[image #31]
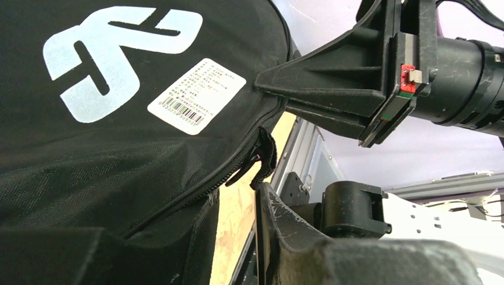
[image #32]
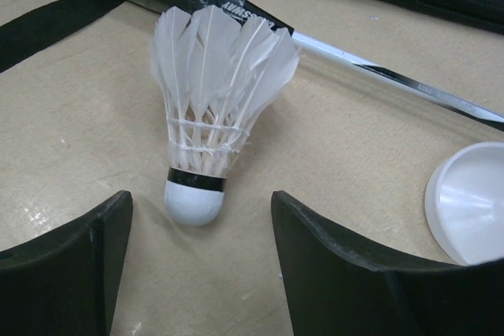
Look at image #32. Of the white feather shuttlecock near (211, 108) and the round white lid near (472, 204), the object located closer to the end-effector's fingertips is the white feather shuttlecock.
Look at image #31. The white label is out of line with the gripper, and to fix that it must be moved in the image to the right.
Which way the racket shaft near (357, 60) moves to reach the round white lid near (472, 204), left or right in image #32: right.
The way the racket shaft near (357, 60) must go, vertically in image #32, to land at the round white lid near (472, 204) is down.
